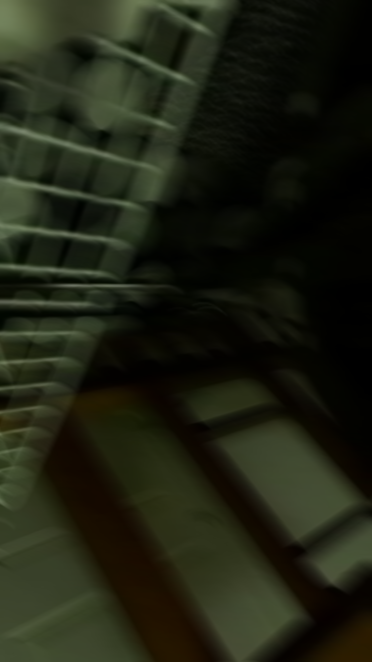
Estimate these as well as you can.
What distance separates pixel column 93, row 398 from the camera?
0.865 metres.
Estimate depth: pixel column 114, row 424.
1.821 metres.
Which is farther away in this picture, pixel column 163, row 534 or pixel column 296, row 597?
Pixel column 163, row 534.
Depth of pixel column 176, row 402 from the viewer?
1.028 metres.
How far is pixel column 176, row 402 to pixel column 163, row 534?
0.756 metres.
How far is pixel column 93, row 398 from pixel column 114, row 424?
0.985 metres.
